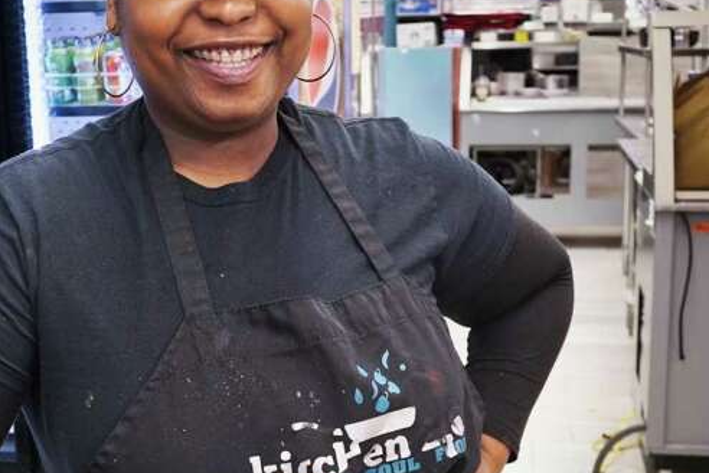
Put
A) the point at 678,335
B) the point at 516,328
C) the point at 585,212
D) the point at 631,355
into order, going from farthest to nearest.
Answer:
the point at 585,212 > the point at 631,355 > the point at 678,335 > the point at 516,328

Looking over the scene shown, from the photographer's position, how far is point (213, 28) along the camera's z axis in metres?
1.48

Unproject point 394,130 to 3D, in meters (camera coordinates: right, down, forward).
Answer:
(0.05, -0.14, 1.72)

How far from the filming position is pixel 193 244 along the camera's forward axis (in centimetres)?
145

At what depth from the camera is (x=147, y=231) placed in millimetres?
1456

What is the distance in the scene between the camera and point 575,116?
9333 mm

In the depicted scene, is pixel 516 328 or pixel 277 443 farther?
pixel 516 328

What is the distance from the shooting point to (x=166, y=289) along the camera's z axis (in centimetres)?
143

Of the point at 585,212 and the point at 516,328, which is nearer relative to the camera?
the point at 516,328

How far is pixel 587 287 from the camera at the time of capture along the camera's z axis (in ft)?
25.8

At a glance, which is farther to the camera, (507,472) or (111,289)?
(507,472)

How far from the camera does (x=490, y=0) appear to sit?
11193 mm

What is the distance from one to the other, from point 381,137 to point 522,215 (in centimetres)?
32

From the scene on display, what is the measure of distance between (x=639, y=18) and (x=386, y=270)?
5.57 metres

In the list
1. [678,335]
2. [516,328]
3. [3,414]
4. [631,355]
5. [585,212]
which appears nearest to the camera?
[3,414]

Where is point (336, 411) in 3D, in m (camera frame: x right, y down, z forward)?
(-0.02, 0.21, 1.44)

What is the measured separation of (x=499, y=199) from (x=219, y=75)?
506 millimetres

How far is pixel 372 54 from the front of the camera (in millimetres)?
6359

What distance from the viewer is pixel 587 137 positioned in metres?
9.31

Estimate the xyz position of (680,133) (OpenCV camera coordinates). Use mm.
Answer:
(1132, -352, 4397)

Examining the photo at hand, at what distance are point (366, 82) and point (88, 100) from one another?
2.33m

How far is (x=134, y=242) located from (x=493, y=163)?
8910 millimetres

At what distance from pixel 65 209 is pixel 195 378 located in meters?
0.25
